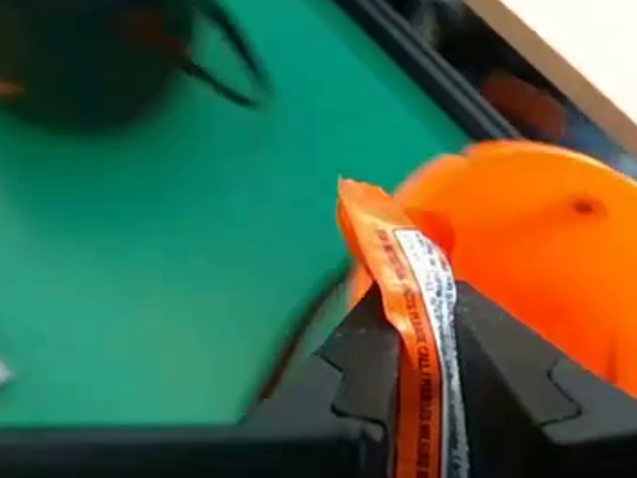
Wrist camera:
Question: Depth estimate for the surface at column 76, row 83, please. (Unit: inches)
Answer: 11.9 in

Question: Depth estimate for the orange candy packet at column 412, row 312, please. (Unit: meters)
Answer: 0.089 m

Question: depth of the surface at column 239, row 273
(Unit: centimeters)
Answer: 34.5 cm

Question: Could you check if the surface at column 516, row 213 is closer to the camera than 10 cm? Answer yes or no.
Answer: no

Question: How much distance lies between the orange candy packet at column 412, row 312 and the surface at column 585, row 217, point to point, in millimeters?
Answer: 216 mm

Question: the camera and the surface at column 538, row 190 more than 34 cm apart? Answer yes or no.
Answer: no

